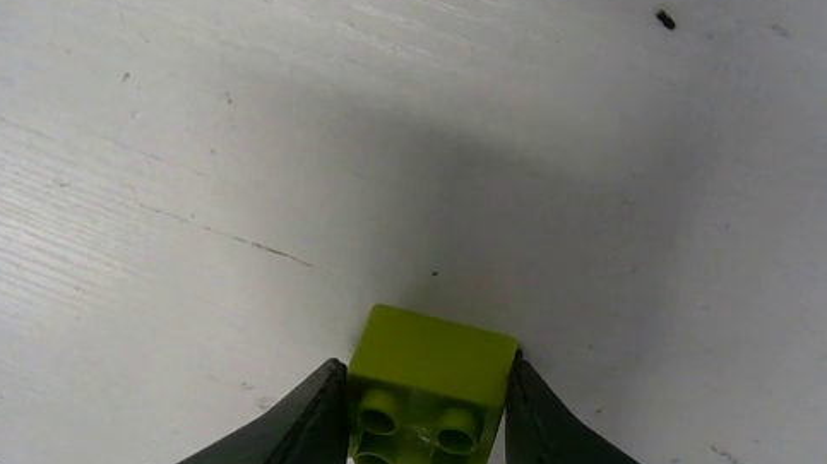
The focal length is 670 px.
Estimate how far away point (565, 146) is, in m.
0.109
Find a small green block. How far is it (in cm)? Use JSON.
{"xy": [428, 375], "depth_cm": 13.2}
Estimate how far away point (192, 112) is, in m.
0.120
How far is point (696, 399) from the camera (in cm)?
14.3
